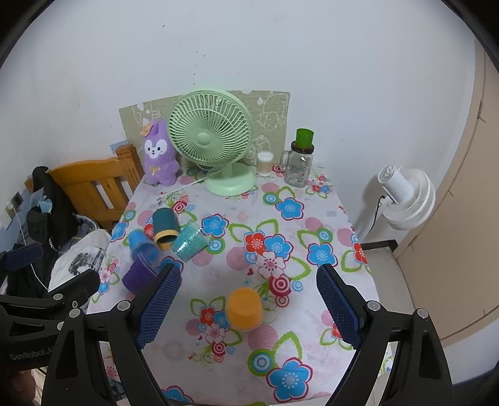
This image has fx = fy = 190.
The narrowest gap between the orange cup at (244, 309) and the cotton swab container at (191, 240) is 0.15 meters.
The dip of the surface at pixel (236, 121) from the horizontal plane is 80°.
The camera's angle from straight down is 47°.
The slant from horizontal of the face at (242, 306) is 1°.
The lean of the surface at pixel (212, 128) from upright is 3°.
